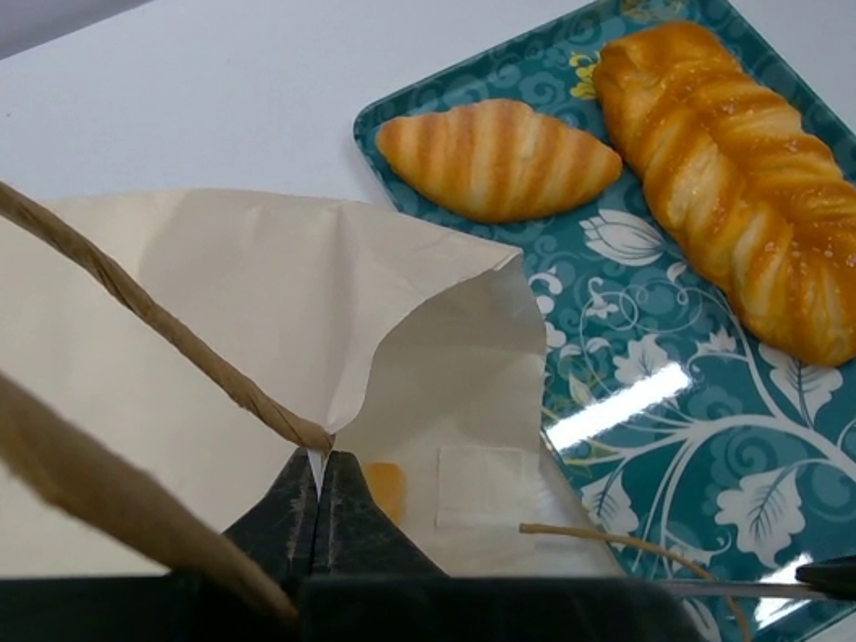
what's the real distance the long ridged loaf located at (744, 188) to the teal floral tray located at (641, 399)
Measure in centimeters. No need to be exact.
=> Around 13 centimeters, point to point.
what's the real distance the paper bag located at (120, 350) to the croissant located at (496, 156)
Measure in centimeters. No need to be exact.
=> Around 23 centimeters, point to point.
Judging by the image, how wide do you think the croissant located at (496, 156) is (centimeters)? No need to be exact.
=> 7 centimeters or so.
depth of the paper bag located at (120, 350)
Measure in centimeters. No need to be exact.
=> Approximately 35 centimeters.
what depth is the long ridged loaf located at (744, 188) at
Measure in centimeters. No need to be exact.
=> I'd say 35 centimeters.
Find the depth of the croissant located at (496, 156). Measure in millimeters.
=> 350 millimeters from the camera.
